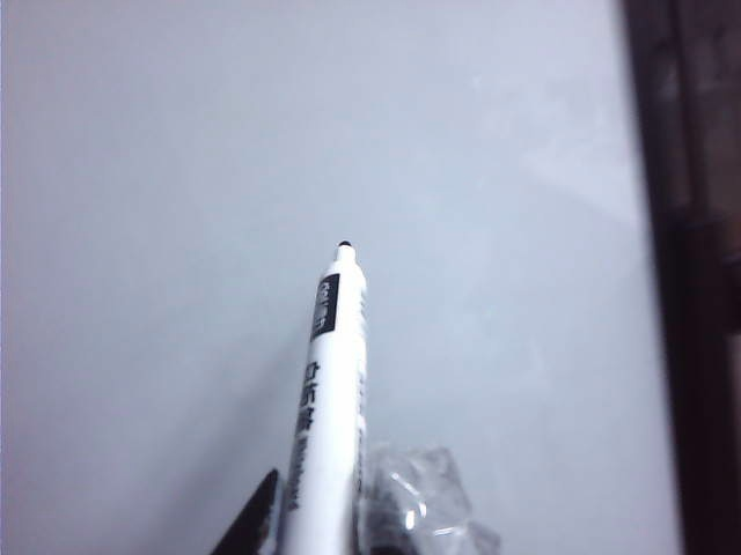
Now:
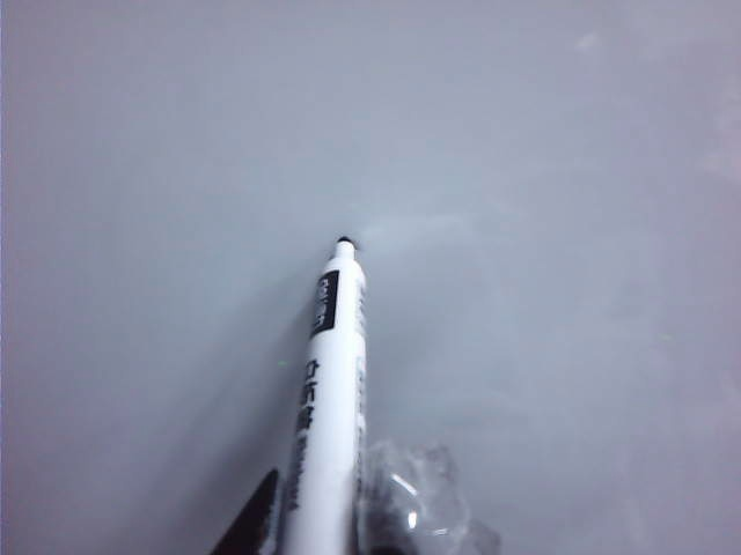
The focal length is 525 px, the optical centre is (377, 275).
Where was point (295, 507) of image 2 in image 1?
on the gripper
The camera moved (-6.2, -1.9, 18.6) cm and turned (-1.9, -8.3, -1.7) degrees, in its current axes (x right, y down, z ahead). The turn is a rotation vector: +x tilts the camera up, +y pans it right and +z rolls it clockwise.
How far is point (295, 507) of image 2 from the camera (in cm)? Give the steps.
Match in image 1: it moves with the camera, so can't triangulate
Depth ≈ 8.7 cm
